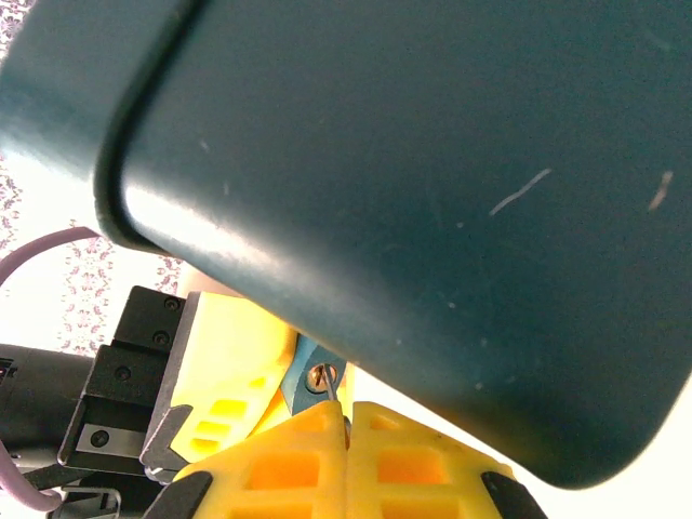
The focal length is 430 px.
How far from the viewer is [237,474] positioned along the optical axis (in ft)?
0.21

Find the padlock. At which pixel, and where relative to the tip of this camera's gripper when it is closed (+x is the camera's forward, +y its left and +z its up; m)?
(304, 373), offset (0.017, 0.011, 0.007)

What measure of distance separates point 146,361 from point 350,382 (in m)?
0.09

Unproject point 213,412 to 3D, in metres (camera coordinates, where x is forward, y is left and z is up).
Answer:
(0.117, 0.037, -0.041)

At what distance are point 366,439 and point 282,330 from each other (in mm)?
49

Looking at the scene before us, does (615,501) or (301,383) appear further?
(615,501)

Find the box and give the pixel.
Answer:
[433, 195]

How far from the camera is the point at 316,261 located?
64mm

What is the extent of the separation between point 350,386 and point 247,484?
0.07m

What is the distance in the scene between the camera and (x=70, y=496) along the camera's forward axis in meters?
0.22

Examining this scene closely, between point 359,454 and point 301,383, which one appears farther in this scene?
point 301,383

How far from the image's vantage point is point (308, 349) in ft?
0.37

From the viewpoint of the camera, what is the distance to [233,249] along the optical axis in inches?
2.66

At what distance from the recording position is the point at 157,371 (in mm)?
166

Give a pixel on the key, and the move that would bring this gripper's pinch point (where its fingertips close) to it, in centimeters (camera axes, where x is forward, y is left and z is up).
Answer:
[331,385], offset (2.5, 0.5, 0.2)

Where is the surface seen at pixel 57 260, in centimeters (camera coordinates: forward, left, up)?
(65.5, 44.9, 0.6)

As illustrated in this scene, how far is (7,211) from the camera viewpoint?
616mm

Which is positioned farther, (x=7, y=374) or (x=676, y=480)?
(x=7, y=374)

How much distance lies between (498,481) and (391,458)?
1.8 cm

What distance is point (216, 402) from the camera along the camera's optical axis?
116mm
